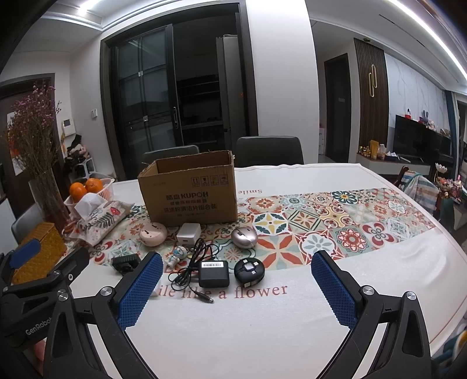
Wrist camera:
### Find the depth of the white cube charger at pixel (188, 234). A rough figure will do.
38 centimeters

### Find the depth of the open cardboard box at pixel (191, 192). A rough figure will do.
40 centimeters

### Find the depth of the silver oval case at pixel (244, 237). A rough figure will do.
35 centimeters

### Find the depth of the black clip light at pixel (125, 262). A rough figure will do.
30 centimeters

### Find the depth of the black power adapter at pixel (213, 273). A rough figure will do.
28 centimeters

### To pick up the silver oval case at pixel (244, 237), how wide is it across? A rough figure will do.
5 centimeters

